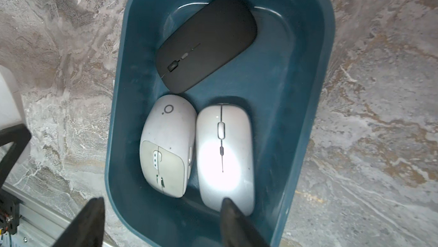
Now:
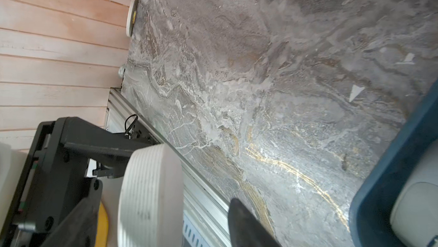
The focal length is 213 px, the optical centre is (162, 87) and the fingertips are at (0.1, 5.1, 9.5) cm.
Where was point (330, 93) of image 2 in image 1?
[103, 90]
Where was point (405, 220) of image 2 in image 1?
[146, 172]
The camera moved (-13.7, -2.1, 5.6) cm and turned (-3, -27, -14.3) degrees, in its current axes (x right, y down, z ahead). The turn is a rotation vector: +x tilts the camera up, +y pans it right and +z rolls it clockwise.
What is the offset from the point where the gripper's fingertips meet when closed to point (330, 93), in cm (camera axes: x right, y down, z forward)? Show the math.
In image 1: (103, 90)
Lens distortion: small
With the camera's turn undone = (103, 90) rotated by (3, 27, 14.3) degrees = (207, 77)
Disparity in x = 207 - 330 = -123 px
Pixels from centre = 207 - 162 = 45 px
Depth = (focal length * move right - pixels from centre * move ahead) / disparity = (213 * (-13.7) - 45 * 5.6) / (-123) = (-2918.1 - 252) / (-123) = -3170.1 / (-123) = 25.8 cm
Right of the camera ~ 20.6 cm
Down from the camera ~ 0.7 cm
From the fingertips = (right, down, depth) - fingertips = (20.6, 0.7, 25.8) - (0.1, 5.1, 9.5) = (20.5, -4.4, 16.3) cm
Would the fingertips close on that exact spot? no
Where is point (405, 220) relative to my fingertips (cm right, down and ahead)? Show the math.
In image 1: (146, 172)
Lens distortion: small
With the camera's turn undone = (146, 172) rotated by (3, 27, 14.3) degrees = (228, 170)
Disparity in x = 228 - 405 = -177 px
Pixels from centre = 228 - 162 = 66 px
Depth = (focal length * move right - pixels from centre * move ahead) / disparity = (213 * (-13.7) - 66 * 5.6) / (-177) = (-2918.1 - 369.6) / (-177) = -3287.7 / (-177) = 18.6 cm
Right of the camera ~ 21.4 cm
Down from the camera ~ 10.8 cm
From the fingertips = (right, down, depth) - fingertips = (21.4, 10.8, 18.6) - (0.1, 5.1, 9.5) = (21.3, 5.7, 9.1) cm
Would the fingertips close on that exact spot? no
